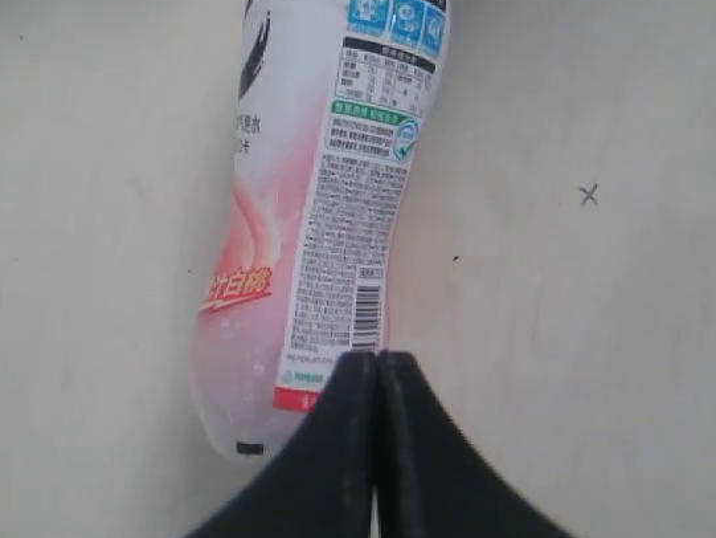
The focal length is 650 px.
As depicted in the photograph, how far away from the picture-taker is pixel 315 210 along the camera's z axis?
0.640ft

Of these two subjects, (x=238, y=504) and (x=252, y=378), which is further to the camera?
(x=252, y=378)

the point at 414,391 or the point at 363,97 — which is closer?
the point at 414,391

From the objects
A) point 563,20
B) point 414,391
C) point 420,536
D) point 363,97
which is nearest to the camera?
point 420,536

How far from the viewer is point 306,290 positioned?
0.645 ft

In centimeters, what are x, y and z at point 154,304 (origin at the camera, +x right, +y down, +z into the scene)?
(-8.3, 1.4, 27.1)

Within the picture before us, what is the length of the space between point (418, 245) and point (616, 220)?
0.246ft

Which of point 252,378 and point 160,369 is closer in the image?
point 252,378

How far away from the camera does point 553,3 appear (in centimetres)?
23.8

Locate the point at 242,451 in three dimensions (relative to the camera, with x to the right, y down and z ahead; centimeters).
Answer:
(-3.5, 5.5, 20.5)

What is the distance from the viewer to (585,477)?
0.257 metres

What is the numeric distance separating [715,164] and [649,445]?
109 millimetres

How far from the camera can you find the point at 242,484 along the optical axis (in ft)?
0.903

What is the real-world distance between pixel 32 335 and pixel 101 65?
0.115 m

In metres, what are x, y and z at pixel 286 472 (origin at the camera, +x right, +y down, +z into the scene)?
(-0.008, 0.024, 0.079)

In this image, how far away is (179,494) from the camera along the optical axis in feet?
0.915

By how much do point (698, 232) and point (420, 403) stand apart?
189 millimetres

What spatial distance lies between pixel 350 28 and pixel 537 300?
0.419 ft

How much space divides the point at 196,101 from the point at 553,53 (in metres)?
0.140

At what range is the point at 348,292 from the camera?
0.201 m

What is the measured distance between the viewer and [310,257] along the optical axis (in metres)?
0.197

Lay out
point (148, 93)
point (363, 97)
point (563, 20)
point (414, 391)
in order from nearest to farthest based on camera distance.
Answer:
point (414, 391) → point (363, 97) → point (563, 20) → point (148, 93)

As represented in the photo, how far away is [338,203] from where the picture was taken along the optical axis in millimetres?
195
